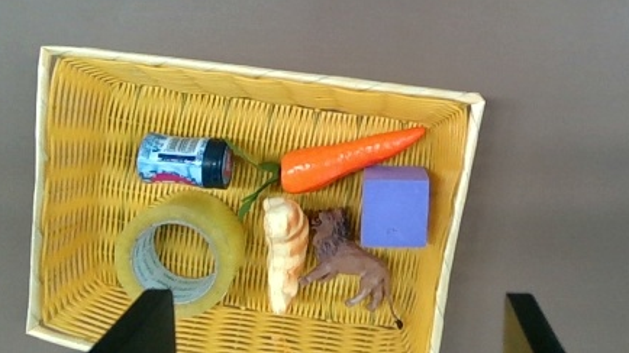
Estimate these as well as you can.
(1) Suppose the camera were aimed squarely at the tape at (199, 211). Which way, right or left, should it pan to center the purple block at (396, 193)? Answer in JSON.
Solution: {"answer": "right"}
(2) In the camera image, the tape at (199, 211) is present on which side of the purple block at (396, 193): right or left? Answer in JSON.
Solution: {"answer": "left"}
